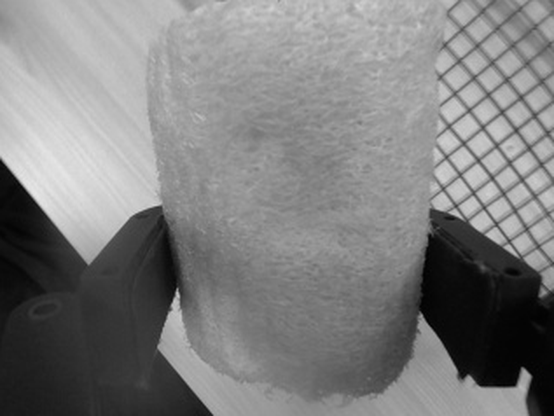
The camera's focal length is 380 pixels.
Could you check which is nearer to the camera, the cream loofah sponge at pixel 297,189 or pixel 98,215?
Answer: The cream loofah sponge at pixel 297,189.
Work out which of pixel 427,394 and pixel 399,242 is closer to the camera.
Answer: Pixel 399,242.
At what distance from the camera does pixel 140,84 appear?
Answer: 264 mm.
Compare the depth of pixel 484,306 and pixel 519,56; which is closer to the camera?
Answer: Pixel 484,306.
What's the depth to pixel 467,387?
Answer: 257 mm.
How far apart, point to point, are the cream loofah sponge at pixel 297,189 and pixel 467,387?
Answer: 256 mm.
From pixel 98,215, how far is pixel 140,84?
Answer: 105 mm.
